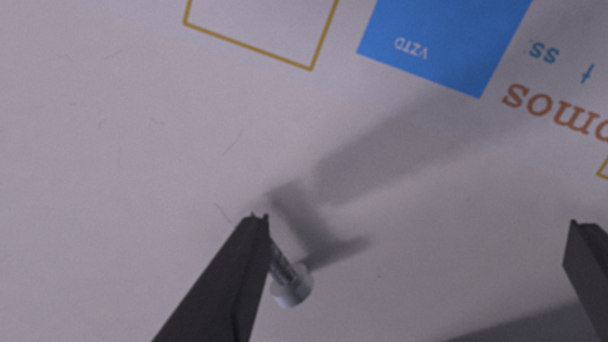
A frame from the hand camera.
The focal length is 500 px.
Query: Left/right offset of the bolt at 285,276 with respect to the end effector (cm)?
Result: left 3
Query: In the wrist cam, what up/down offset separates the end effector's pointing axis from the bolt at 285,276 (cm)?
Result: down 1
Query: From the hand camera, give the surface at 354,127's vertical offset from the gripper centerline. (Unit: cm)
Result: up 2
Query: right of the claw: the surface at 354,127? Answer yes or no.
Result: No.
